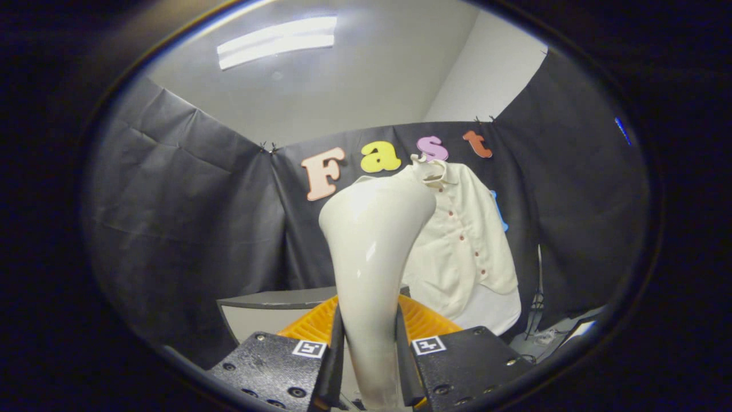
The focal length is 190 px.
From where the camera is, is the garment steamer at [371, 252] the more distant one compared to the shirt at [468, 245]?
No.

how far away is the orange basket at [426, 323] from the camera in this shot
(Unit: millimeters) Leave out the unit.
85

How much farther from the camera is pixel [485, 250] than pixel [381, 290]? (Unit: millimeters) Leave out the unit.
418

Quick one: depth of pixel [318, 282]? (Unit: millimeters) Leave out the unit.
834

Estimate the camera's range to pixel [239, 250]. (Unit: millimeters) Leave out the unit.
705

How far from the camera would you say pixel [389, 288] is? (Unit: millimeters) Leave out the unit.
101

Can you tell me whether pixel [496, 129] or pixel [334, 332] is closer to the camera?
pixel [334, 332]

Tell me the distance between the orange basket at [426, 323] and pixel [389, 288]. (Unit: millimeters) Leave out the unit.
34

